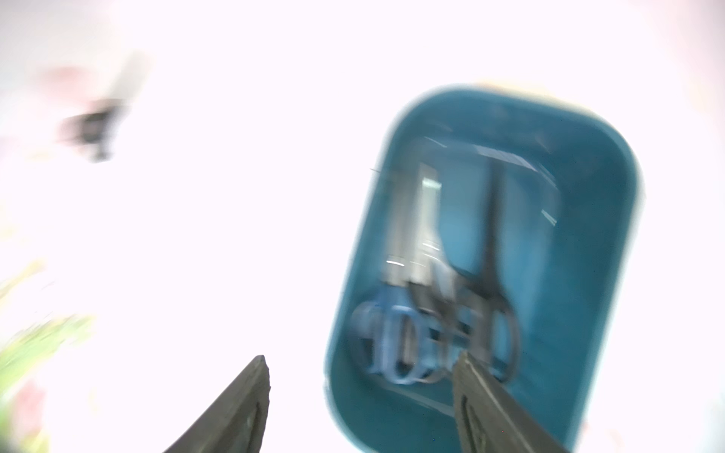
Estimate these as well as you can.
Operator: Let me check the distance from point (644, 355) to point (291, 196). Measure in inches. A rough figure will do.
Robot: 13 in
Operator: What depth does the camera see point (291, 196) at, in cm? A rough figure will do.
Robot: 27 cm
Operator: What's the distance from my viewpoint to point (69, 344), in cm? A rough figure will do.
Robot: 30 cm
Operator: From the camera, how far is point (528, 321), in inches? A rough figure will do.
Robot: 8 in
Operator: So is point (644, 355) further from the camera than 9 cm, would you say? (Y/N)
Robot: Y
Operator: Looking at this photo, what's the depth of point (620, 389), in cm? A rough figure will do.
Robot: 21 cm
